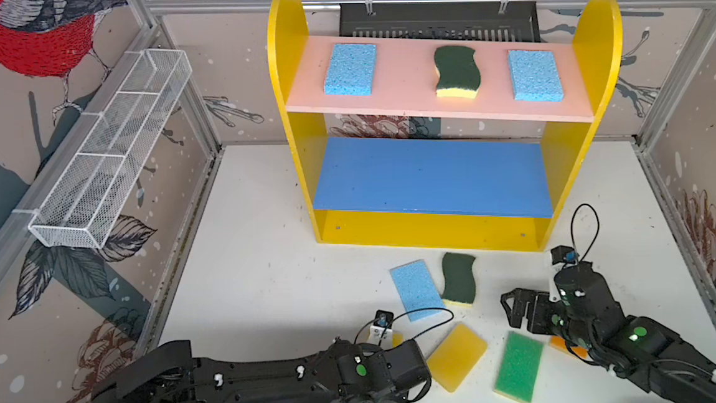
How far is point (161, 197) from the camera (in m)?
1.037
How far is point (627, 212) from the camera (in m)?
1.082
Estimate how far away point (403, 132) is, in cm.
125.7
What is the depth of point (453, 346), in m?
0.872
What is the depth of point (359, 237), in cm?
102.9
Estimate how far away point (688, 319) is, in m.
0.912
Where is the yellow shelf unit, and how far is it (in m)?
(457, 191), 0.950 m
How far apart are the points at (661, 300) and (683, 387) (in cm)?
46.4
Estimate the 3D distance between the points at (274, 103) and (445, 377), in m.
0.580
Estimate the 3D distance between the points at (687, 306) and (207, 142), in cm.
121.8
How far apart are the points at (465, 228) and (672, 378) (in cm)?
54.5
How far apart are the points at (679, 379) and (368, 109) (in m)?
0.550
